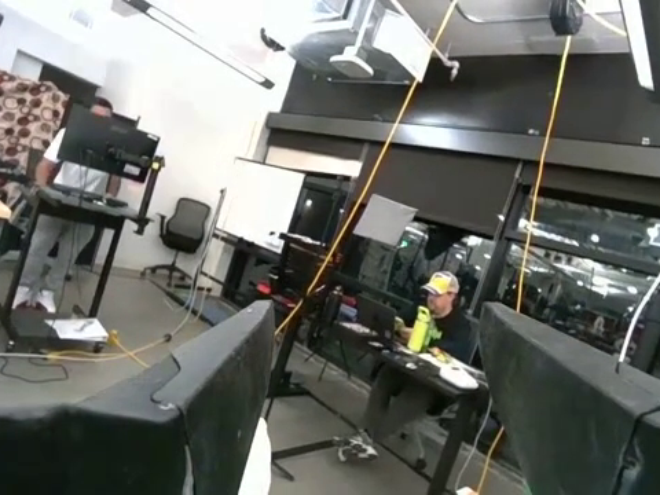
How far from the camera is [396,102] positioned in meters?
4.231

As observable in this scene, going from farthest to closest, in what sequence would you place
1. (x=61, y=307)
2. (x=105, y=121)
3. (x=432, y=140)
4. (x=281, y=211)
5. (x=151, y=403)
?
(x=281, y=211) > (x=432, y=140) > (x=61, y=307) > (x=105, y=121) > (x=151, y=403)

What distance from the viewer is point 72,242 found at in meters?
3.003

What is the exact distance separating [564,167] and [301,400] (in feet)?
8.515

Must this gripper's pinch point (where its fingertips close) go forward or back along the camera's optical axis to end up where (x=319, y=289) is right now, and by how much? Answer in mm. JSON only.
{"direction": "forward", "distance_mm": 2405}

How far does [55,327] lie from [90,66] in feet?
10.805

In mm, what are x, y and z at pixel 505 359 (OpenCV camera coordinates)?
(35, 22, 87)

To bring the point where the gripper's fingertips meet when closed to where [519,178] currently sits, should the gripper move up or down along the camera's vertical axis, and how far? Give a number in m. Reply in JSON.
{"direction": "up", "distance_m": 0.562}

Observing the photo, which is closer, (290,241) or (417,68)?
(290,241)

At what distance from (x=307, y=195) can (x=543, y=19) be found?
251.7 cm

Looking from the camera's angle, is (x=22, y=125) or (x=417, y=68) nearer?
(x=417, y=68)

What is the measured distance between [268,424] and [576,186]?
8.884 feet

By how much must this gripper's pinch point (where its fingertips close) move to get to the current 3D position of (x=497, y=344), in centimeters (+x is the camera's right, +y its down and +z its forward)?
(2.4, 0.0, -1.9)

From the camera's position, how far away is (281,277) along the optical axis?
2722mm

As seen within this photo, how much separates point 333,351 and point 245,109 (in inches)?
120.54

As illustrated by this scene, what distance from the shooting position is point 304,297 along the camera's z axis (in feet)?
8.155

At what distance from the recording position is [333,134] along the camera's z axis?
184.52 inches

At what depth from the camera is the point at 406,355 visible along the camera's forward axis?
2319 millimetres

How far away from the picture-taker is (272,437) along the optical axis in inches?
100.20

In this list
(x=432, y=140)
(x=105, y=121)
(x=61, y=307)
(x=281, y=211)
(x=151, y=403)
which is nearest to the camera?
(x=151, y=403)

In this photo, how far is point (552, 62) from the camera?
341.7 centimetres

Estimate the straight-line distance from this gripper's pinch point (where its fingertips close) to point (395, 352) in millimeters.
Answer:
2263

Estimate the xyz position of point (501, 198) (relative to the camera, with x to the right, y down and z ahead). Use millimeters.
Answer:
(1360, -388, 3529)

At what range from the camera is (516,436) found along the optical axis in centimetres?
8.4

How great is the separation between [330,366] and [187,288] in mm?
1980

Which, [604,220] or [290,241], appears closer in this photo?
[290,241]

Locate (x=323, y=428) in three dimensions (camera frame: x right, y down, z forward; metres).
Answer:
(-0.041, 1.187, 2.900)
